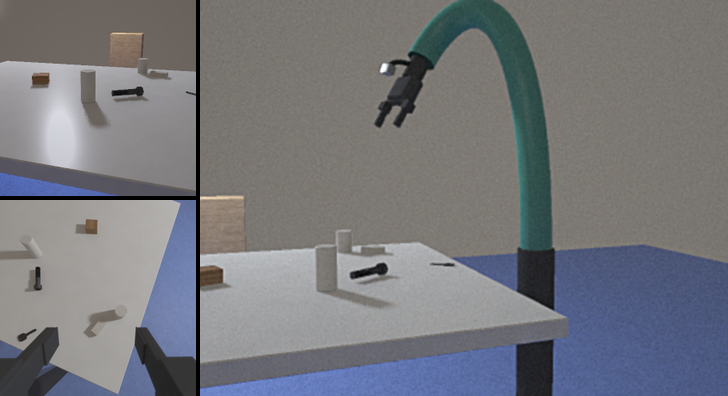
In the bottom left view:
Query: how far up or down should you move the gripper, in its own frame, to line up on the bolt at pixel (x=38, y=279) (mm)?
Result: Up: 18 millimetres.
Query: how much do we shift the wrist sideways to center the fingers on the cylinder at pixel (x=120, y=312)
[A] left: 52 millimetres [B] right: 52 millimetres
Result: B
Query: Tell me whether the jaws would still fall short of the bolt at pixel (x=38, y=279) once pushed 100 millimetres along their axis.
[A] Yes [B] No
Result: A
